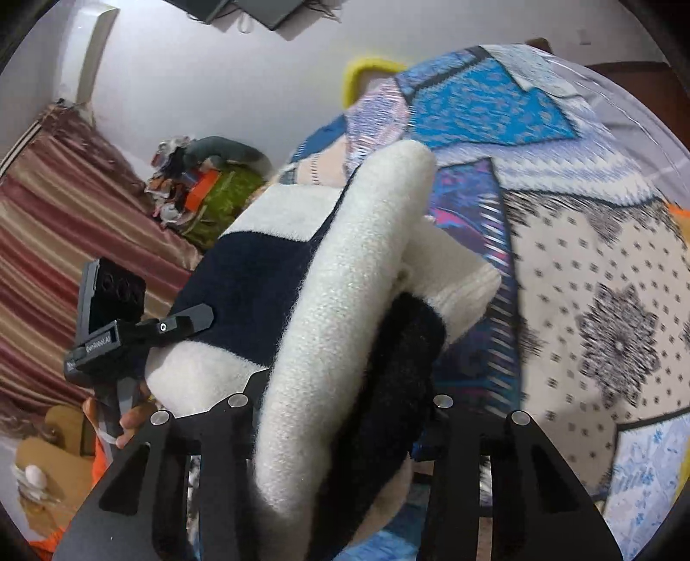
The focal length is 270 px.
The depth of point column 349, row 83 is 41 inches.
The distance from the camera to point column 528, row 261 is 7 inches.
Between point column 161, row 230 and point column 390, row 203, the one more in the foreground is point column 390, row 203.
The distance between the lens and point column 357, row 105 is 22 inches.
